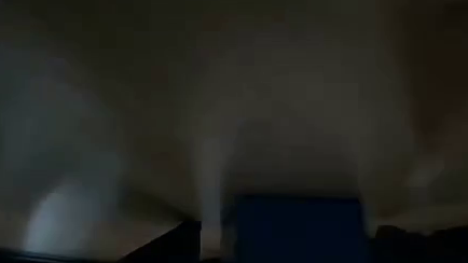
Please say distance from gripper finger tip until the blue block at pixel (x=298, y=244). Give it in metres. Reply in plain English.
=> Distance from the fingertips to the blue block at pixel (x=298, y=244): 0.023 m.
